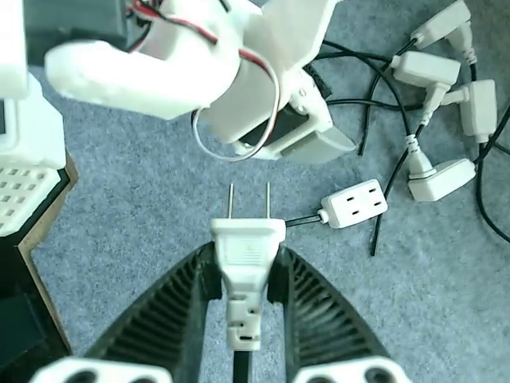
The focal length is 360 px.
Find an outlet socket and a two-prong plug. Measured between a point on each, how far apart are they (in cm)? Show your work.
Outlet socket: pixel (354, 203), depth ≈ 28.9 cm
Two-prong plug: pixel (245, 239), depth ≈ 12.1 cm
Gap in the image plane ≈ 7.9 cm
Depth gap = 28.9 - 12.1 = 16.8 cm
Total distance = sqrt(gap in the image plane^2 + depth gap^2) = sqrt(7.9^2 + 16.8^2) = 18.6 cm
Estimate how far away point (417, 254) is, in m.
0.322
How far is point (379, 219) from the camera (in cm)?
31.3
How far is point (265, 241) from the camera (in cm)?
12.1
